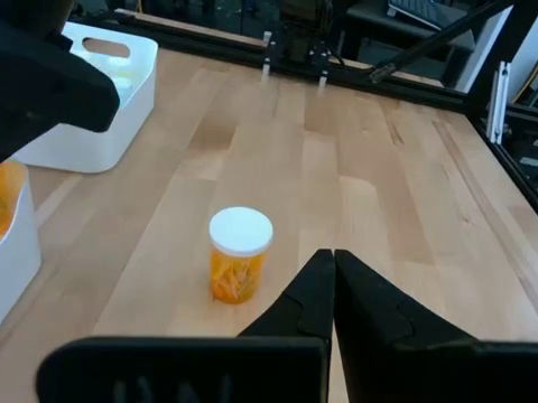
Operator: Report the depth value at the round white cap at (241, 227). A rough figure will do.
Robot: around 0.26m
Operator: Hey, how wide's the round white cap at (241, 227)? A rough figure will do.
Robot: around 0.04m
